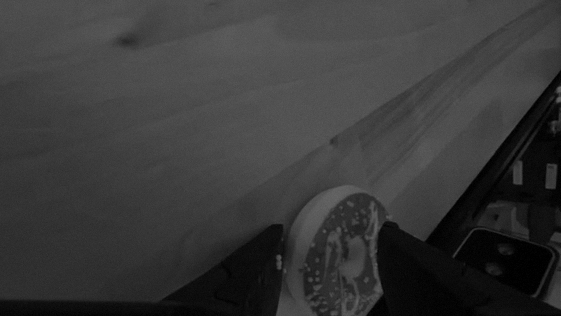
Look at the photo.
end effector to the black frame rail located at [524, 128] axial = 8.1 inches
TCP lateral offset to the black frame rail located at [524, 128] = 8.4 inches to the right
